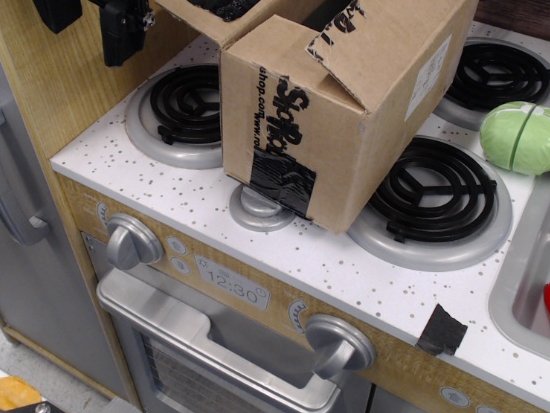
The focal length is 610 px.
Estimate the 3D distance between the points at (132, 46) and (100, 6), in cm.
3.5
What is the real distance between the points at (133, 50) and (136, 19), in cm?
4.4
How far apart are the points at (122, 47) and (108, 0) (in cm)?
2.9
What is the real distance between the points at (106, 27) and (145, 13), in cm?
2.6
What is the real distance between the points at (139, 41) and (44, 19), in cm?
6.6
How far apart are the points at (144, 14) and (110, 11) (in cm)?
1.9
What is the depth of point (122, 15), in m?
0.356
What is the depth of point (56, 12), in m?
0.403
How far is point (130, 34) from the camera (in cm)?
38.9
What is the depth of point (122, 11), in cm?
35.4
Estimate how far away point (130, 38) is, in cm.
39.1
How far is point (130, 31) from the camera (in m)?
0.371
